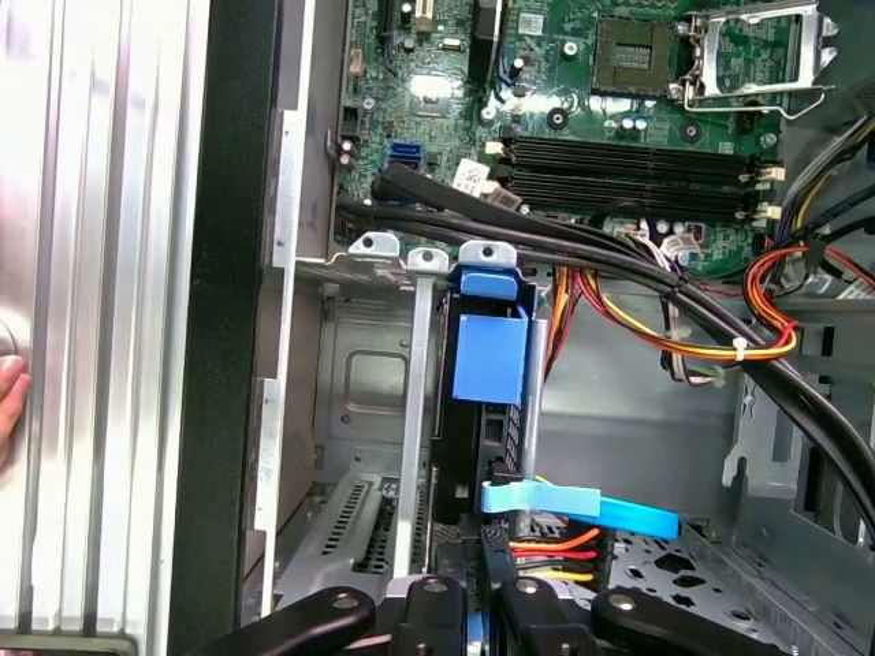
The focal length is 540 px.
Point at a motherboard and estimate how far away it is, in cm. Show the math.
Location: (544, 92)
Opposite edges: (339, 138), (778, 138)
Apparent size = 778 - 339 = 439 px
True size ≈ 24.2 cm
Distance = focal length × true size / apparent size = 540 × 24.2 / 439 = 29.8 cm
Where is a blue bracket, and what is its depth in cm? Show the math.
Location: (581, 504)
Opposite edges: (483, 492), (678, 520)
Apparent size = √((678 - 483)² + (520 - 492)²) = 197 px
True size ≈ 6.0 cm
Distance = focal length × true size / apparent size = 540 × 6.0 / 197 = 16.4 cm
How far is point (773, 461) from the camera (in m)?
0.263
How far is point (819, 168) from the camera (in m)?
0.288
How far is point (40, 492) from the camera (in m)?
0.328
